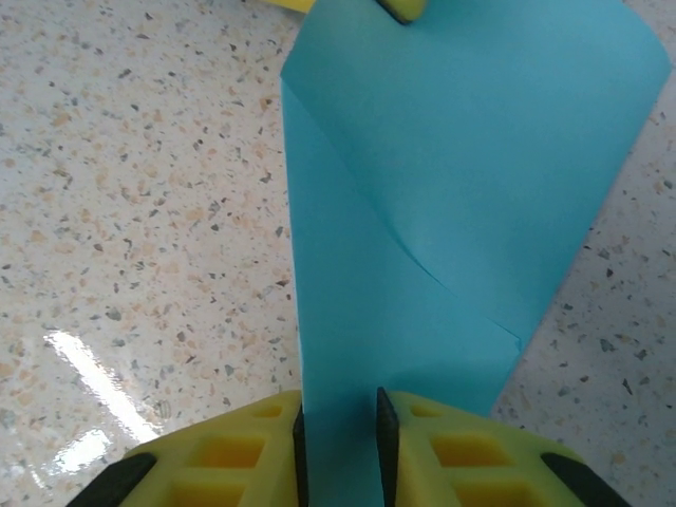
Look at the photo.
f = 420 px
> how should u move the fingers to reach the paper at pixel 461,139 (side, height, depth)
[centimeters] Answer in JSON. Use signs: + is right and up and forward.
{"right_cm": 4, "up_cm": 5, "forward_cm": 6}
